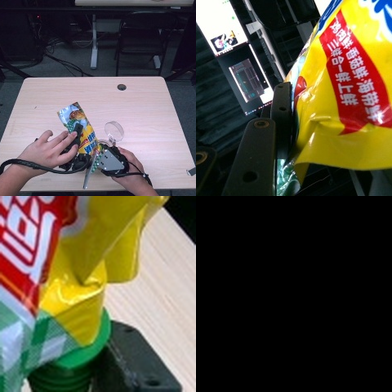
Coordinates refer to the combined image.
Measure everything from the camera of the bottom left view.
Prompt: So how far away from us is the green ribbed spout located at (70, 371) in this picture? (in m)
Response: I'd say 0.091 meters.

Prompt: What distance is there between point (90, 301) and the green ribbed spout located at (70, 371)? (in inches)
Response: It's about 0.7 inches.

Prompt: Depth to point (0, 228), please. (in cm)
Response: Maybe 7.0 centimeters.

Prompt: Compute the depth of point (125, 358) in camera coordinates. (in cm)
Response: The depth is 8.9 centimeters.

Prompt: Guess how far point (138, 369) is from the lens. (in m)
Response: Somewhere near 0.084 meters.

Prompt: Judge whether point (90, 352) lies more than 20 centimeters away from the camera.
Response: No.

